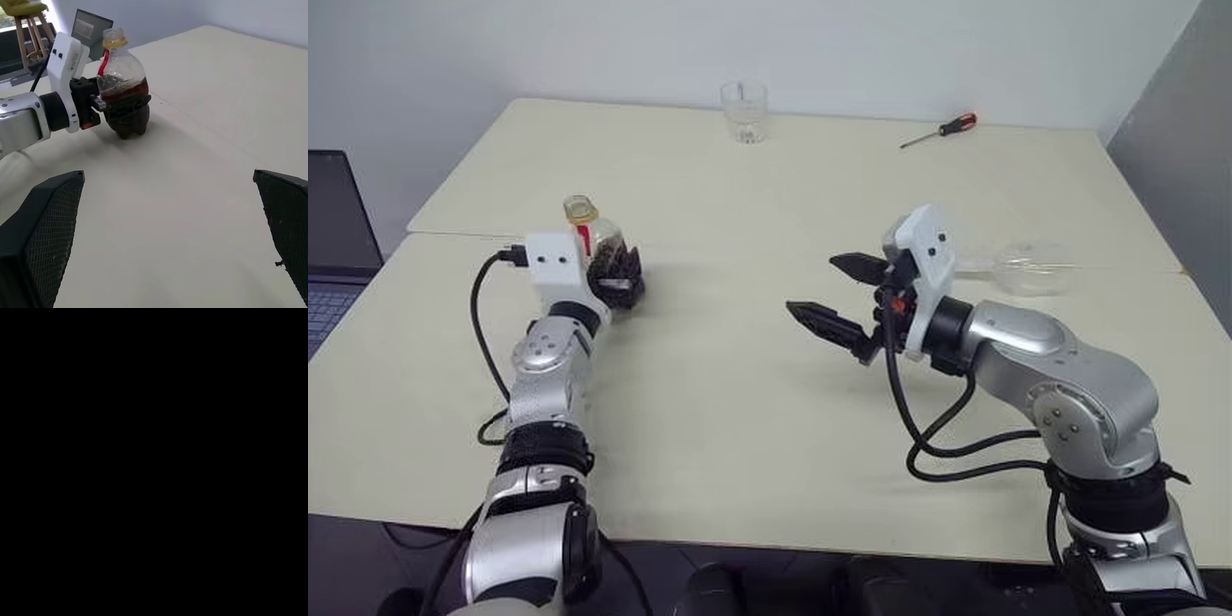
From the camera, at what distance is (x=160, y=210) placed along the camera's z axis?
0.28 meters

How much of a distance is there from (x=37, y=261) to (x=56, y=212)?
15mm

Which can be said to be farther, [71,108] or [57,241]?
[71,108]

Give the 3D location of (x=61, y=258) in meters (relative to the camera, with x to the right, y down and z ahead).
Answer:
(-0.028, 0.032, 0.075)

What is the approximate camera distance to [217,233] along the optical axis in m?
0.25

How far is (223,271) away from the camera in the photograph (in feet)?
0.73

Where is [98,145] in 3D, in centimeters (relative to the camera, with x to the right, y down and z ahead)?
(-8.4, -1.3, 37.9)

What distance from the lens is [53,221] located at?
0.07 meters

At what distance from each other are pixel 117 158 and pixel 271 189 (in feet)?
0.91

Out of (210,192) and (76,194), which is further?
(210,192)

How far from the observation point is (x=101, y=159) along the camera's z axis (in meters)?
0.35

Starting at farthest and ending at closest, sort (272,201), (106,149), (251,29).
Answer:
(251,29) → (106,149) → (272,201)

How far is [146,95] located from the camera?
14.03 inches

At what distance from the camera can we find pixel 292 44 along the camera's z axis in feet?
2.07

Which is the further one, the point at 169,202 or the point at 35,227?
the point at 169,202

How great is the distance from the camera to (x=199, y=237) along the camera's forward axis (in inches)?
9.92

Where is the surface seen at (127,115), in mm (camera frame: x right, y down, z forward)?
(-37, -54, 352)

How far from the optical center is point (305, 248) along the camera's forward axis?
7.4 centimetres

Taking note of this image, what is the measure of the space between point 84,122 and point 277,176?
287 mm

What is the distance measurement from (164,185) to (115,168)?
74 mm

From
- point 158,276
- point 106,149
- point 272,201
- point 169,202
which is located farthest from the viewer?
point 106,149

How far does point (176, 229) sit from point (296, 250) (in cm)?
19.0

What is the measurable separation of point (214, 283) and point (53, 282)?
0.602ft
